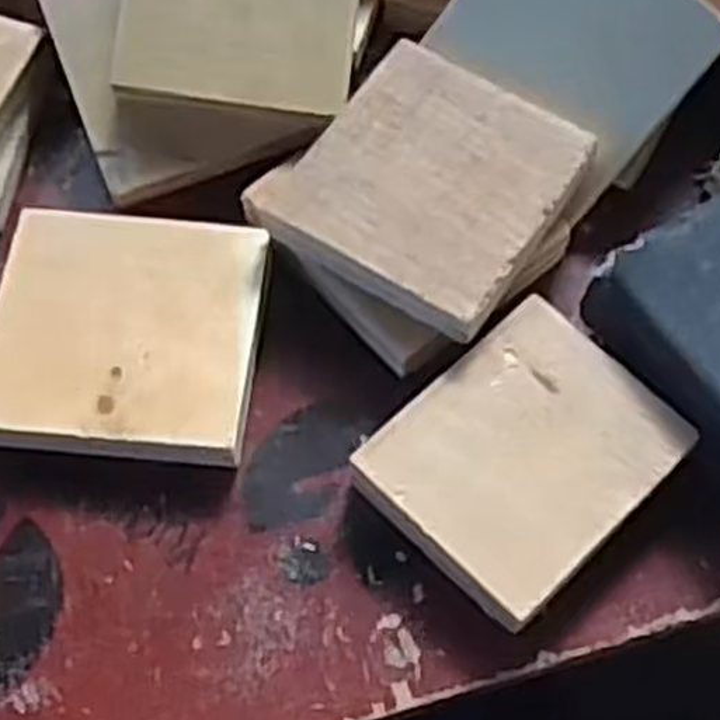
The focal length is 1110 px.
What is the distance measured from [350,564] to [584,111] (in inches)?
7.37

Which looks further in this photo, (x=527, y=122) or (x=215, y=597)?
(x=527, y=122)

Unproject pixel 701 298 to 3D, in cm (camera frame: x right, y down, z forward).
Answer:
(11.4, -2.1, 37.0)

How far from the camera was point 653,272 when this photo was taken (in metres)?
0.37

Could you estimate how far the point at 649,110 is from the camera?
409 mm

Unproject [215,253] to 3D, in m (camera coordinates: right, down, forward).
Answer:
(-0.051, -0.038, 0.404)

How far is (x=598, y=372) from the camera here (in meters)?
0.38

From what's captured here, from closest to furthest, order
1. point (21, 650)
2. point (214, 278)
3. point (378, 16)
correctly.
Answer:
point (21, 650) → point (214, 278) → point (378, 16)

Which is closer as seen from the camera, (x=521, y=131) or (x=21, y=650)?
(x=21, y=650)

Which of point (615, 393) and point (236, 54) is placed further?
point (236, 54)

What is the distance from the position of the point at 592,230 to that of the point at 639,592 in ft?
0.47

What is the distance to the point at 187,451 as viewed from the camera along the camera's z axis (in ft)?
1.22

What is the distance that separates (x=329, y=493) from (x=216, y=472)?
0.04 metres

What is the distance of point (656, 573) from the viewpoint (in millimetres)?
363

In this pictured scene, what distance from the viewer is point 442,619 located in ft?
1.18

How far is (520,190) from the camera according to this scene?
39.2cm

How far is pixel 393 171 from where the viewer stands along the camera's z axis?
0.40 m

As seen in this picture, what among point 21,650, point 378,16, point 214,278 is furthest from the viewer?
point 378,16

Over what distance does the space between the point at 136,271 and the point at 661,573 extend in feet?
0.69

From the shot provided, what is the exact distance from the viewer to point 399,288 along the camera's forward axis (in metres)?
0.38

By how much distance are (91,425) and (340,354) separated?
3.59 inches

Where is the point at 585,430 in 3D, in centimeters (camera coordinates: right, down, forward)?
(7.5, 2.3, 36.6)

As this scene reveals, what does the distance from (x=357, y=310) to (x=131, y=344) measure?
3.09 inches
